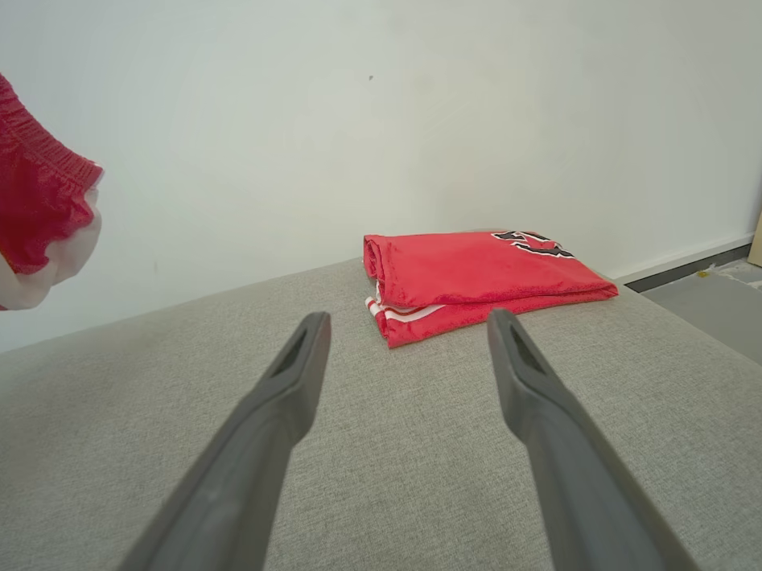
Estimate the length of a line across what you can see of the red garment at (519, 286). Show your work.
True size ~ 20.5 cm
Endpoints: (378, 291), (613, 284)
Size in the image = sqrt((613 - 378)**2 + (291 - 284)**2) = 235 px
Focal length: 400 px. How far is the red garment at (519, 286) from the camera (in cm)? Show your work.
Depth = focal length * true size / size in the image = 400 * 20.5 / 235 = 34.9 cm
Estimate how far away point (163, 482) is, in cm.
22.5
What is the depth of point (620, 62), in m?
0.676
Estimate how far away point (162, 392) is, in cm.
29.0
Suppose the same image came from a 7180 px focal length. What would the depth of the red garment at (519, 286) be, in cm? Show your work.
Depth = focal length * true size / size in the image = 7180 * 20.5 / 235 = 626.3 cm
